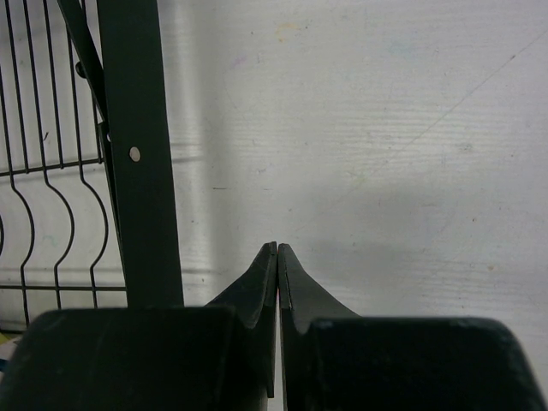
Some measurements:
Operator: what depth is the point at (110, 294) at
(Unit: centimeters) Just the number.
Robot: 26.8
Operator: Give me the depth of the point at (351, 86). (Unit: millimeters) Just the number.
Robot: 203
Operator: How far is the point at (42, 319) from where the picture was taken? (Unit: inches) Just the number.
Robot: 1.3
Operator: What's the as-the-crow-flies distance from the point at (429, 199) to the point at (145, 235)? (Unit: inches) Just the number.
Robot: 6.5
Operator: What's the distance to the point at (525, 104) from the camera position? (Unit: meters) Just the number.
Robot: 0.177
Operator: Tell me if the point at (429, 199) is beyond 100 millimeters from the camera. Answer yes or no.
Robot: Yes.
